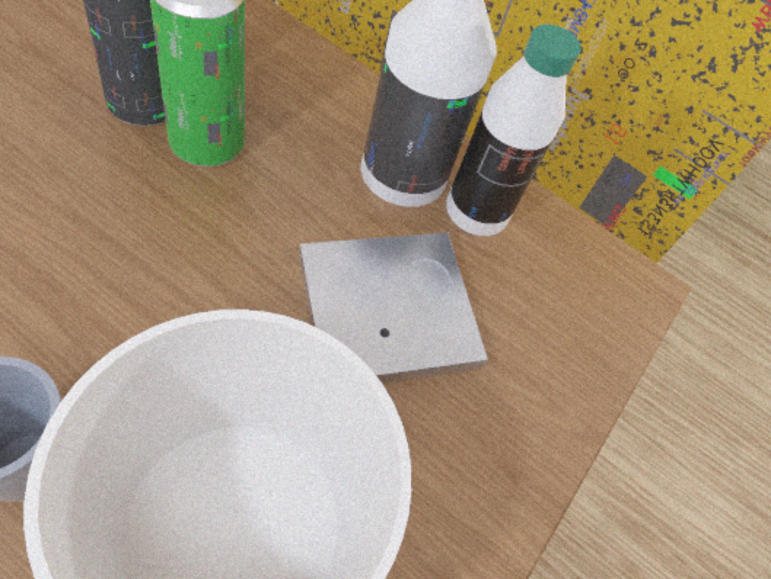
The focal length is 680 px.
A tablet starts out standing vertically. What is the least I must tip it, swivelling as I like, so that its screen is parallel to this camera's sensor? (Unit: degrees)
57 deg
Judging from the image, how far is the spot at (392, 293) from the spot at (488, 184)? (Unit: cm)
10 cm
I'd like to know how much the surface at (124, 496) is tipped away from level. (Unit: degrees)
76 deg
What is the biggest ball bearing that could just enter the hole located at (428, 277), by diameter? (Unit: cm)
3 cm
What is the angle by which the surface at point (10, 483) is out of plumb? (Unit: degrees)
4 deg
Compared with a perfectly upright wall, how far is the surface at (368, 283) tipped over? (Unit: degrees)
90 deg
